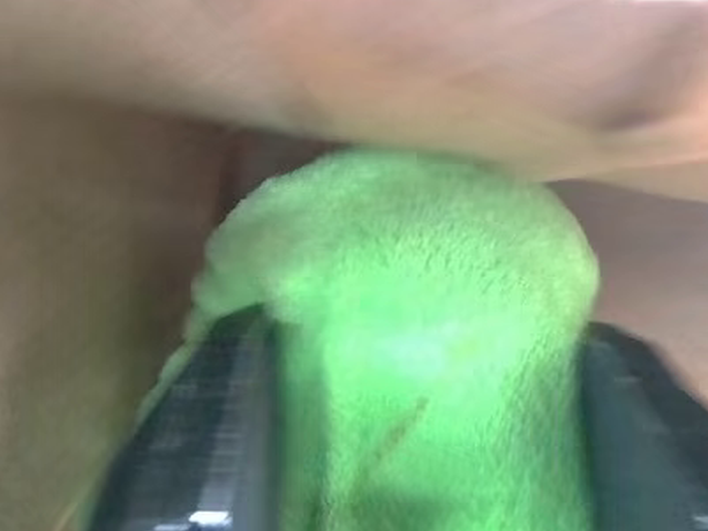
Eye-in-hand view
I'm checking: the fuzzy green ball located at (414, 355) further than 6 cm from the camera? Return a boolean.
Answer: True
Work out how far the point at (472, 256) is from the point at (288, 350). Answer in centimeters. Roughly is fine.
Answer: 3 cm
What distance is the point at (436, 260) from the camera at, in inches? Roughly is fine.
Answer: 4 in
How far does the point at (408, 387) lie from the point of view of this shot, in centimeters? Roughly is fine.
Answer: 9 cm
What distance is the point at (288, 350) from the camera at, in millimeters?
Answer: 91 mm
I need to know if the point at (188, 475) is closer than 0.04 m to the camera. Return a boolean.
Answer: False
